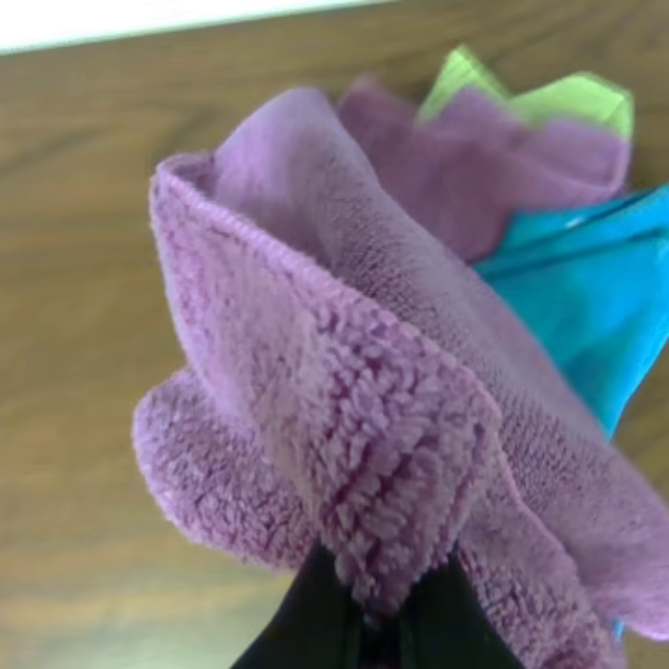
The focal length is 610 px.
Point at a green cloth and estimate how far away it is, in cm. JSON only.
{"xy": [582, 99], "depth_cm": 34.9}
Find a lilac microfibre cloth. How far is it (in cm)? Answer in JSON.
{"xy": [471, 168], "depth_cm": 33.7}
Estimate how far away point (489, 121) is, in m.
0.341
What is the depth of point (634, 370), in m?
0.306
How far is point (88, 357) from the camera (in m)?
0.331
